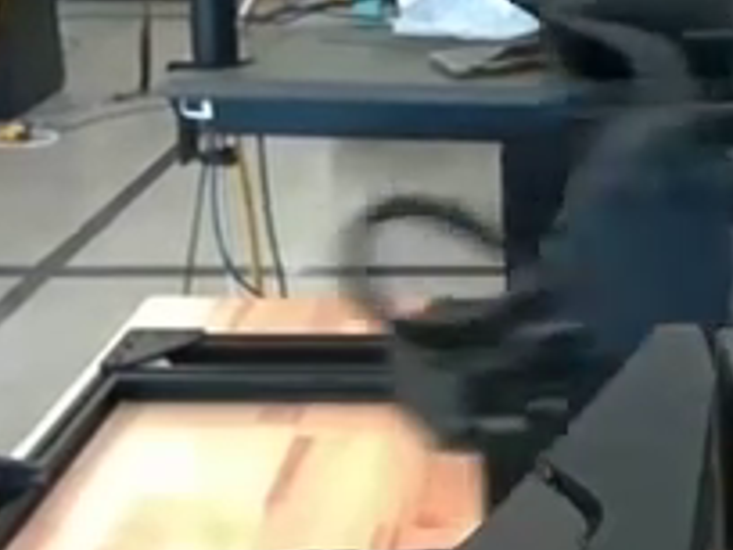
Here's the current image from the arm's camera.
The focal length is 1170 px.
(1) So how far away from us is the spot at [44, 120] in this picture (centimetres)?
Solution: 456 centimetres
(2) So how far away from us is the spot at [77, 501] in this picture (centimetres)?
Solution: 81 centimetres
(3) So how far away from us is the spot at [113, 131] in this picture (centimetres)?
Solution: 437 centimetres
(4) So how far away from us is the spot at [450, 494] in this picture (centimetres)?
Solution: 78 centimetres
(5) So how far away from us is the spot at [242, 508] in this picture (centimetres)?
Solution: 78 centimetres
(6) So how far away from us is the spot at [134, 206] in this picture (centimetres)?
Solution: 368 centimetres
